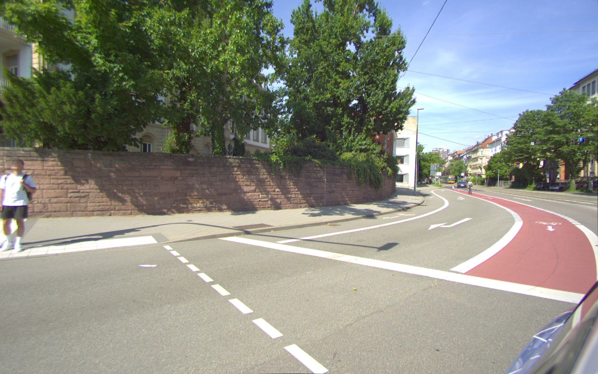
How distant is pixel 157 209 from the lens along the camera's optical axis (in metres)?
12.1

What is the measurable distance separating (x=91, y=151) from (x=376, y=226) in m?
10.6

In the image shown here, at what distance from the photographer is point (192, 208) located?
12.7 m

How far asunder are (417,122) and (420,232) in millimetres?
56874

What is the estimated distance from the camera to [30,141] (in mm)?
10178

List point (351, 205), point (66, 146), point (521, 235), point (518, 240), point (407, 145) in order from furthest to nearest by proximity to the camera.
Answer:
point (407, 145)
point (351, 205)
point (66, 146)
point (521, 235)
point (518, 240)

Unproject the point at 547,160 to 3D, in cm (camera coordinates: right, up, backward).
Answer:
(5126, 458, -6277)

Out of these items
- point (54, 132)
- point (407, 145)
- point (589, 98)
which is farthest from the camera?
point (407, 145)

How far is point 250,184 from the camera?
1400 centimetres

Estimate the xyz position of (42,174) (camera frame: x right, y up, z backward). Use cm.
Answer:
(-875, 30, -1071)

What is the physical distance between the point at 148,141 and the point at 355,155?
20510 millimetres

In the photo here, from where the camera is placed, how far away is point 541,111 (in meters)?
59.9

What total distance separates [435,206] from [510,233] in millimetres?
10514

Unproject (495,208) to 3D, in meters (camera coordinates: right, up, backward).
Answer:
(11.51, -1.41, -17.76)

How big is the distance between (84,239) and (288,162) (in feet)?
30.1

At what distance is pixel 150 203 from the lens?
12.0m

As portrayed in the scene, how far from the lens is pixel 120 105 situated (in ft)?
35.7

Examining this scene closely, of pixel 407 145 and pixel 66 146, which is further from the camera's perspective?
pixel 407 145

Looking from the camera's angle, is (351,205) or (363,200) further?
(363,200)

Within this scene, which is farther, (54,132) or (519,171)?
(519,171)

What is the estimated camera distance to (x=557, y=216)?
14.0m

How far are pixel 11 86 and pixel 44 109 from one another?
4.57ft

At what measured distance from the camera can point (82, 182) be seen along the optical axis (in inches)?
437
